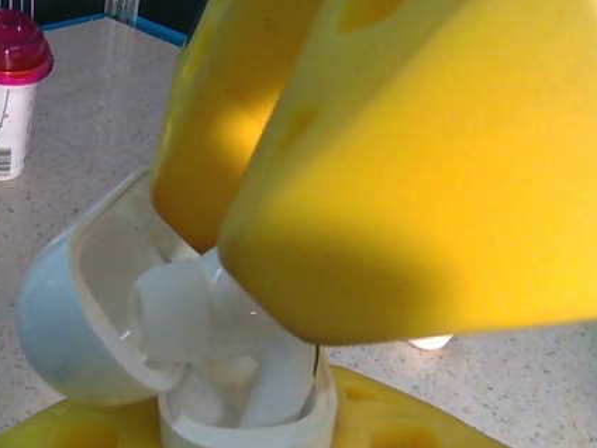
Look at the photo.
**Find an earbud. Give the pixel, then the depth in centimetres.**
[169, 313], 6.0 centimeters

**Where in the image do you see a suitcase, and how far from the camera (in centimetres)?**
I don't see a suitcase.

